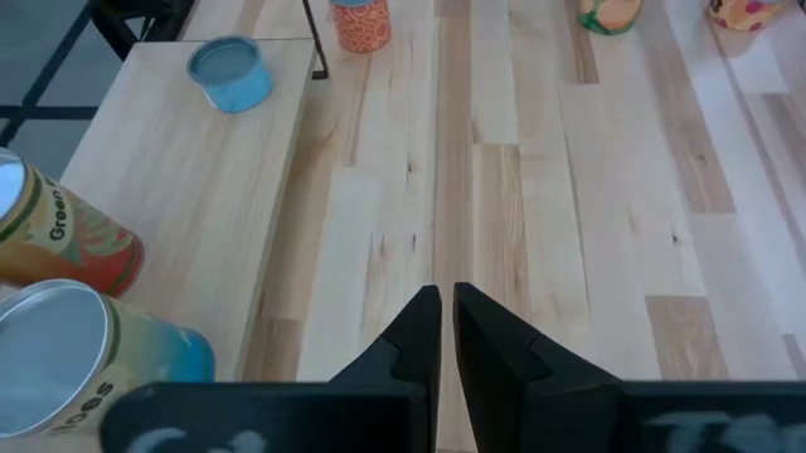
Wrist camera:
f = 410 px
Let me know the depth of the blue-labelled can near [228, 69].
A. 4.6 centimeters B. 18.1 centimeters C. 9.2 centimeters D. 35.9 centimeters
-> D
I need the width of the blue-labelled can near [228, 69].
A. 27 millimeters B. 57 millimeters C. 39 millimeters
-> B
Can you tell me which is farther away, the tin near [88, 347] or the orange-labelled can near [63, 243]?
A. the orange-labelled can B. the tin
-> A
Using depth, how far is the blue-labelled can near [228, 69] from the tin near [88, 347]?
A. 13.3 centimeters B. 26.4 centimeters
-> B
